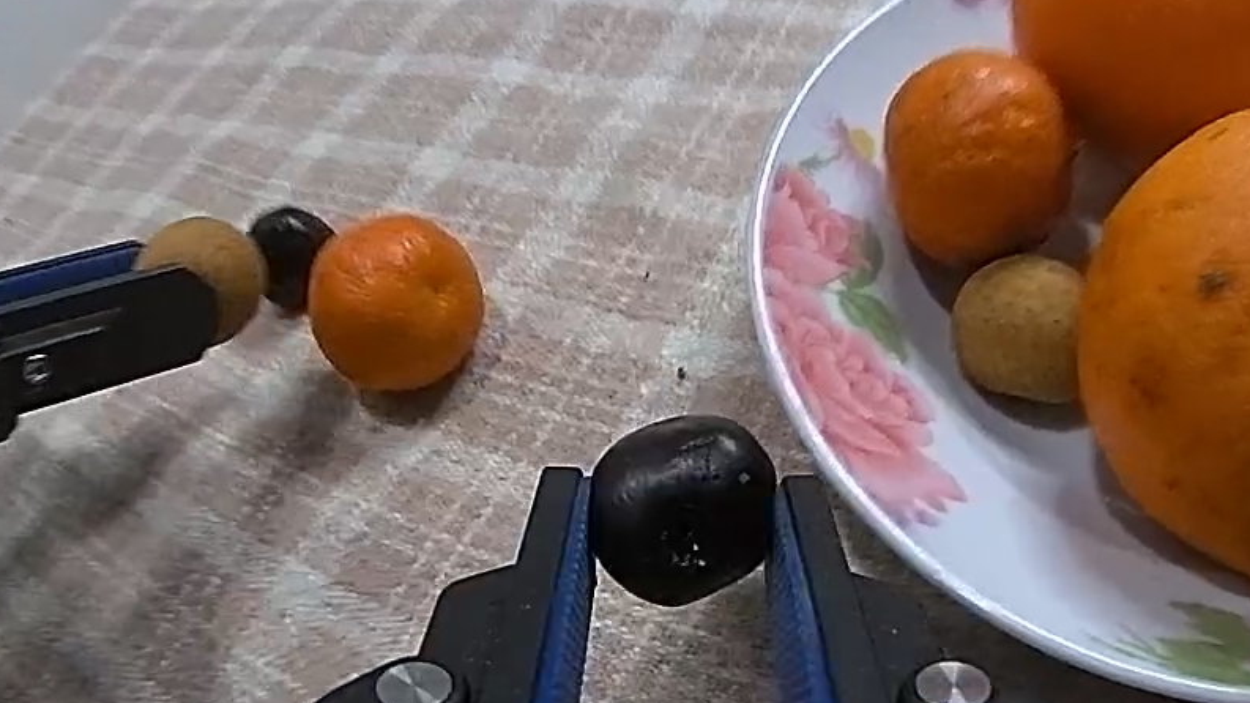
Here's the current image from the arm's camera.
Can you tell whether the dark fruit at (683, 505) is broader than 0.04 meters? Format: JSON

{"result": false}

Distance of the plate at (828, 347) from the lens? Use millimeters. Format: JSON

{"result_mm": 154}

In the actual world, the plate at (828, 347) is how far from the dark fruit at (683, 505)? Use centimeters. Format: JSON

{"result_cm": 5.0}

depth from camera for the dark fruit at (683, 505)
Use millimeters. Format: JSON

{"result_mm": 112}

